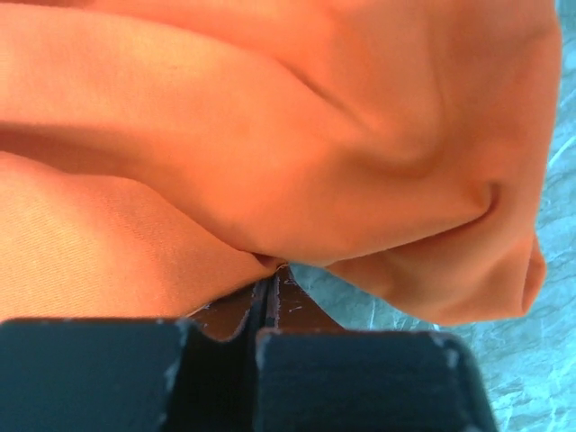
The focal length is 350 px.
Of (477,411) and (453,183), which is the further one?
(453,183)

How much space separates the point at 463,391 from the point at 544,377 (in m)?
0.201

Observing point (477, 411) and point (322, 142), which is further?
point (322, 142)

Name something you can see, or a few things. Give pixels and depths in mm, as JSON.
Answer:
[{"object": "orange-red t-shirt", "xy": [270, 135], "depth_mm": 111}]

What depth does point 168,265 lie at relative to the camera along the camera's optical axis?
0.311ft

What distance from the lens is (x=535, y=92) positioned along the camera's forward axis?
0.300 ft

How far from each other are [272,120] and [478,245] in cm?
7.3

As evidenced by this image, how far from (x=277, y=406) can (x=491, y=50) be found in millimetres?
108

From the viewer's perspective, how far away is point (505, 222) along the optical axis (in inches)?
3.92

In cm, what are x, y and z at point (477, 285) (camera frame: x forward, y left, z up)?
(11.7, -6.4, -2.3)

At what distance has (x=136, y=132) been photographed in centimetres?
10.3

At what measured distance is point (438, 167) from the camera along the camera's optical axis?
10.9 centimetres

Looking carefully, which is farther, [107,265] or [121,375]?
[107,265]

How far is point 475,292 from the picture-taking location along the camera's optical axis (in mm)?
119

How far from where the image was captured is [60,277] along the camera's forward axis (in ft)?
0.290

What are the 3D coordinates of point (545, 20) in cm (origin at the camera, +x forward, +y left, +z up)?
(9.0, -6.7, 5.1)

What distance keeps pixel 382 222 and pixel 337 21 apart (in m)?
0.065

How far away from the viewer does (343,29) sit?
0.109m
